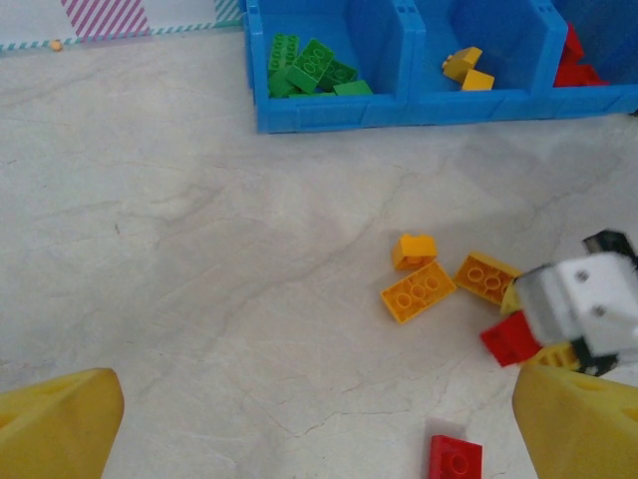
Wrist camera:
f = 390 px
Q: With pixel columns counted from the left edge, is the centre column minus the yellow-orange studded plastic brick near <429, 284>'s column negative or positive? Return JSON.
A: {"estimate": "negative"}
Q: In a 180-degree rotated copy of this photo, is the gripper to the left of the red block near <455, 458>? Return JSON.
A: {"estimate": "no"}
Q: Measuring x from the photo's centre, increasing to the left, is the yellow-orange studded plastic brick near <429, 284>'s horizontal error negative or positive? Return JSON.
A: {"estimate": "negative"}
Q: If the camera focused exactly on the green lego near <311, 64>, would the red block near <455, 458> be blurred because it lies behind the focus or in front of the focus? Return JSON.
A: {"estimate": "in front of the focus"}
Q: To shift a zoomed-in viewing window from the green lego near <311, 64> over to the red block near <455, 458>, would the window move right or left? Return JSON.
A: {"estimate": "right"}
